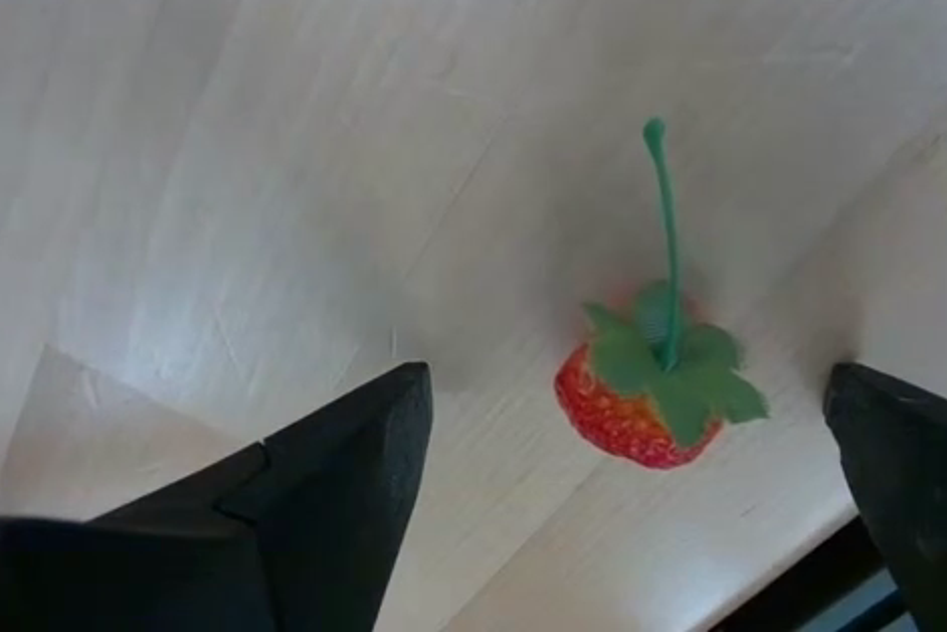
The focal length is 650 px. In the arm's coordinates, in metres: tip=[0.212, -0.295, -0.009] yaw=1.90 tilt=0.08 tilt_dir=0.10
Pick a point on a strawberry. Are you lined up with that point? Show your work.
Strawberry: at (652, 391)
Going straight down, the gripper lands at: (612, 390)
Error right in the image ≈ 0.005 m
Error up in the image ≈ 0.009 m
Image right, in the arm's axes = (cos(yaw), sin(yaw)) = (cos(1.90), sin(1.90)) = (-0.323, 0.946)
Image up, in the arm's axes = (-sin(yaw), cos(yaw)) = (-0.946, -0.323)
Move = error right · image right + error up · image up = 0.005 · (-0.323, 0.946) + 0.009 · (-0.946, -0.323) = (-0.010, 0.002) m
Target = tip + move = (0.212, -0.295) + (-0.010, 0.002) = (0.202, -0.293) m
Distance to move = √((-0.010)² + 0.002²) = 0.010 m
Lined up (within 0.02 m)? 0.010 < 0.02, so yes
